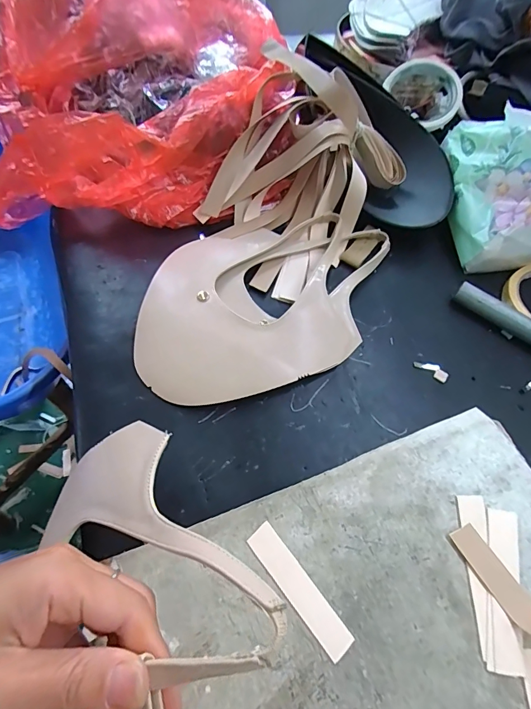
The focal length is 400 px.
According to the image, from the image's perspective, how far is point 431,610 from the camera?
0.240 meters

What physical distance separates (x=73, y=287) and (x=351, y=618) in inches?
13.23

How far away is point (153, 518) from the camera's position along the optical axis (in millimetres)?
204

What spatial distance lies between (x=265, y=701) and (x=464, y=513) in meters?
0.163

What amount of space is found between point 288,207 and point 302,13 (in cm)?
124.3

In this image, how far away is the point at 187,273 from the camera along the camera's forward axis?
359mm

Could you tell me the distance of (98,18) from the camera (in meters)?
0.435

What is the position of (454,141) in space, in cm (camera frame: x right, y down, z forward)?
(19.8, -22.3, 42.3)

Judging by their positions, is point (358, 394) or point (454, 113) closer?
point (358, 394)

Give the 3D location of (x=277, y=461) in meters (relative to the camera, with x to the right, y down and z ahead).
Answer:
(0.009, 0.081, 0.303)

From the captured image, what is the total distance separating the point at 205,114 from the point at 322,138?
0.373 ft

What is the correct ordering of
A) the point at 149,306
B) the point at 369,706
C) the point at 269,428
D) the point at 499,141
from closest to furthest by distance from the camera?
the point at 369,706, the point at 269,428, the point at 149,306, the point at 499,141

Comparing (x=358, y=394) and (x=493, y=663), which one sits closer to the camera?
(x=493, y=663)

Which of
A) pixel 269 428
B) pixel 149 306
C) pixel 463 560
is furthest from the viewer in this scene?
pixel 149 306

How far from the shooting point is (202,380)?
318mm

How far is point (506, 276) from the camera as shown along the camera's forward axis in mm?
417

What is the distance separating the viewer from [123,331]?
335mm

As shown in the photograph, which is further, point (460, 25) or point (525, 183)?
point (460, 25)

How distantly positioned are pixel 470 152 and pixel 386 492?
351mm

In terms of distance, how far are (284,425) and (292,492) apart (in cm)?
6.2

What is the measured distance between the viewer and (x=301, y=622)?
23.2 centimetres

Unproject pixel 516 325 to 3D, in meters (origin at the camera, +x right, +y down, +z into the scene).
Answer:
(0.230, -0.026, 0.370)

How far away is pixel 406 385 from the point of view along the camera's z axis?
0.347 m
